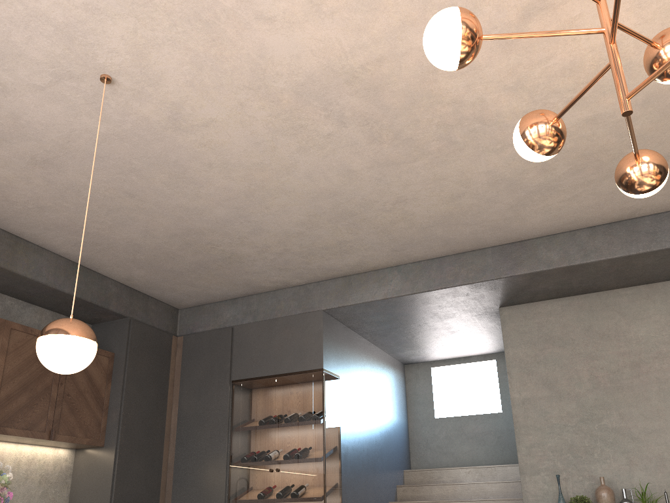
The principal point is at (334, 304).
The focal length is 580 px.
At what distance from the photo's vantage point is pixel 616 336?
497 cm

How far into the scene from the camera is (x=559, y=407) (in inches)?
197

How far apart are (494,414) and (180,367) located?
3647mm

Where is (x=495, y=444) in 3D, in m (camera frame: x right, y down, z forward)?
(1.87, 1.63, 6.73)

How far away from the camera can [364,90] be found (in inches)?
121

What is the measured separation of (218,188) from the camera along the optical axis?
13.0 feet

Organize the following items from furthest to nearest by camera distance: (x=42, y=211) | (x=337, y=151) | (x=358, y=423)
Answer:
1. (x=358, y=423)
2. (x=42, y=211)
3. (x=337, y=151)

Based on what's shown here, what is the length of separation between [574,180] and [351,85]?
6.02 ft

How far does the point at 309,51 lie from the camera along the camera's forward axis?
9.24ft

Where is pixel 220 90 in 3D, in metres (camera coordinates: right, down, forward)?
(-0.60, -1.13, 3.06)

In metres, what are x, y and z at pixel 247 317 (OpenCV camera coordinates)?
(-0.88, 0.13, 5.80)

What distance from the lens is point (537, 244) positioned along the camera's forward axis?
187 inches

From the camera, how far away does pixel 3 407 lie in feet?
14.3

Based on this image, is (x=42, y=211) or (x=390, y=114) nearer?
(x=390, y=114)

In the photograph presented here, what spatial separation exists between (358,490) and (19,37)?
4.46 meters

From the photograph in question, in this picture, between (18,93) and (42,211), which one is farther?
(42,211)

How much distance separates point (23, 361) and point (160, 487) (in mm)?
1778

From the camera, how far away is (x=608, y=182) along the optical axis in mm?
3996

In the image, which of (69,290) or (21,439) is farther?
(69,290)

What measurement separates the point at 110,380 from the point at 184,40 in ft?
11.6

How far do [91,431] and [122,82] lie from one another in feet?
10.7

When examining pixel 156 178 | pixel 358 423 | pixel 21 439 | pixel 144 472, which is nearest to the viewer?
pixel 156 178

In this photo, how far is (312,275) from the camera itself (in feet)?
17.8
